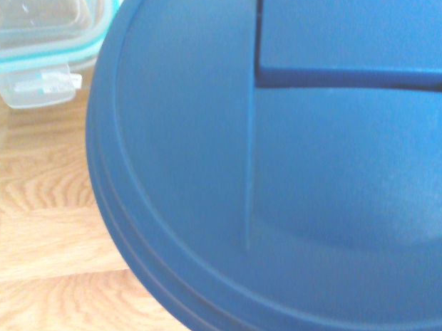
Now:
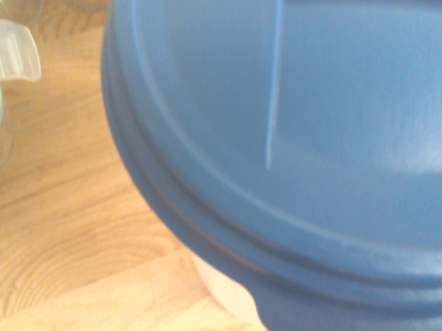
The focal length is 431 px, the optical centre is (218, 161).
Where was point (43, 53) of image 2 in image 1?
out of view
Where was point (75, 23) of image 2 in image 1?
out of view
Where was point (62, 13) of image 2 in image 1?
out of view
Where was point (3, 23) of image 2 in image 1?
out of view
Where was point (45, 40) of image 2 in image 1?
out of view
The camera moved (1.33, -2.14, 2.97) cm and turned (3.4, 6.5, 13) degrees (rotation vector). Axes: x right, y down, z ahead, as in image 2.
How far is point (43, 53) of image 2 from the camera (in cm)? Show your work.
Match in image 1: out of view, so can't triangulate
Depth ≈ 34.4 cm
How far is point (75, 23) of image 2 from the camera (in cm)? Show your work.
Match in image 1: out of view, so can't triangulate
Depth ≈ 35.7 cm
